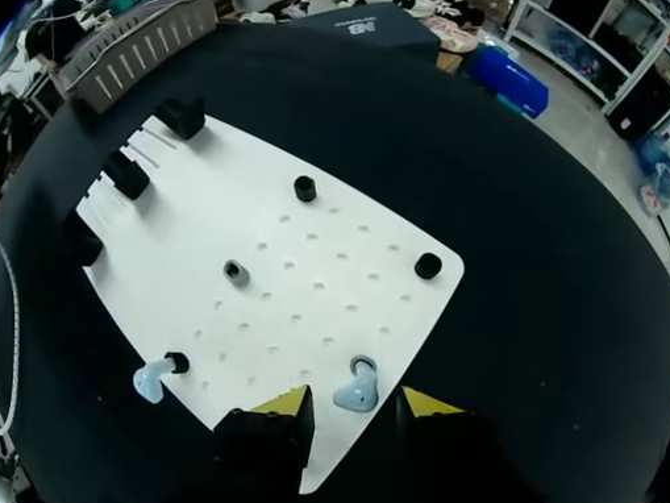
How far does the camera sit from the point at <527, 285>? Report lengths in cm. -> It's roughly 14.5 cm from the lens.
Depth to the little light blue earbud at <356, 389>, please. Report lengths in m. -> Maybe 0.096 m.
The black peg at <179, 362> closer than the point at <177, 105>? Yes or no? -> yes
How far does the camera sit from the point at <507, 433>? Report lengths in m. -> The camera is 0.113 m from the point at <507, 433>.
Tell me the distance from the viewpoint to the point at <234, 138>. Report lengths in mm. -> Depth: 182 mm.
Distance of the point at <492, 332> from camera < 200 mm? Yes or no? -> yes
